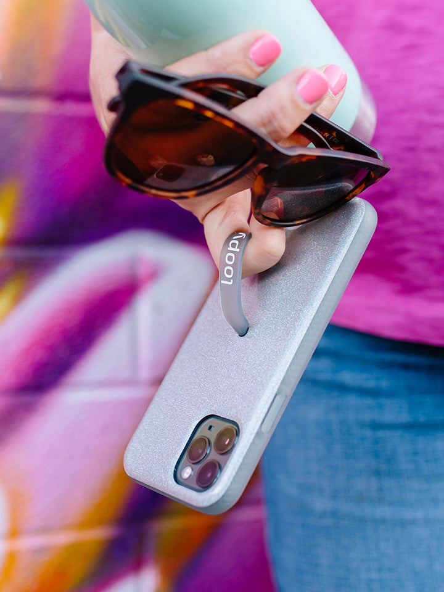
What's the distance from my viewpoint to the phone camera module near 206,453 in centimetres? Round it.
30 centimeters
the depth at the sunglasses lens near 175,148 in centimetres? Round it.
25 centimeters
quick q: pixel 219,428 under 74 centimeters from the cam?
Yes
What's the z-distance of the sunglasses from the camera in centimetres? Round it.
24 centimeters
